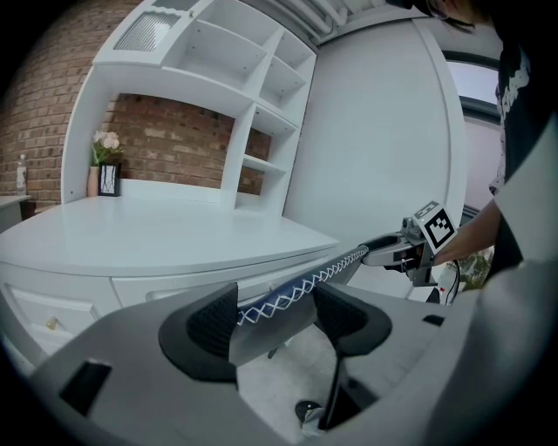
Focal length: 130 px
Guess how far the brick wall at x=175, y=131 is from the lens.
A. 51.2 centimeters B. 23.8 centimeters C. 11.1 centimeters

A.

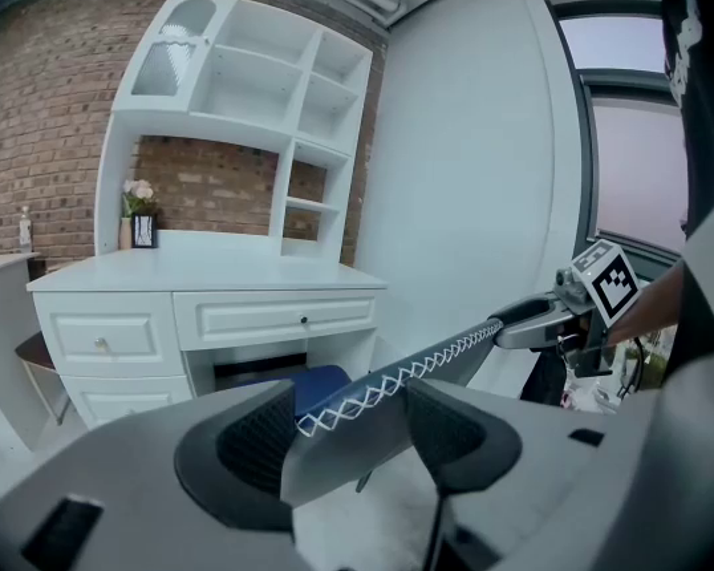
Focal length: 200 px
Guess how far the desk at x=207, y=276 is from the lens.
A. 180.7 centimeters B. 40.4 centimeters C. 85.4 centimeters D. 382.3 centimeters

B.

